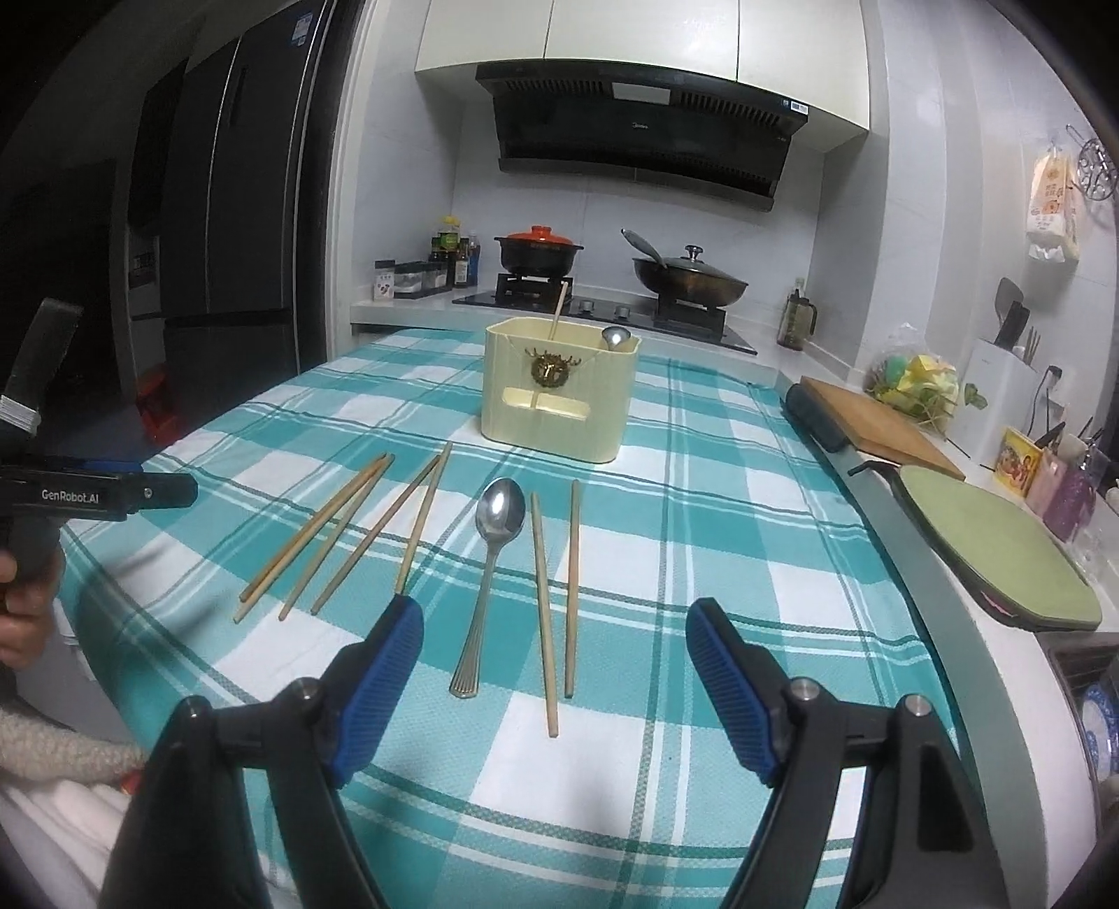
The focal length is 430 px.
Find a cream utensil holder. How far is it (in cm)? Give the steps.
Position in the image: (557, 396)
Edges: (484, 374), (629, 400)
Apparent size = √((629 - 484)² + (400 - 374)²) = 147 px
Actual size ≈ 15.6 cm
Distance = focal length × actual size / apparent size = 430 × 15.6 / 147 = 45.6 cm
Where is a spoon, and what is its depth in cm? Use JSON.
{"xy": [499, 519], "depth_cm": 33.6}
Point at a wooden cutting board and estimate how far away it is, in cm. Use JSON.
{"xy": [875, 427], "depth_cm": 48.4}
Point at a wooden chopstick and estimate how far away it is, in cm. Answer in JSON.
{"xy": [363, 494], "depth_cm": 35.9}
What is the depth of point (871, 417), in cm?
52.9
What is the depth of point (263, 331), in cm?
94.5
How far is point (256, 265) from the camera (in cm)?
86.0
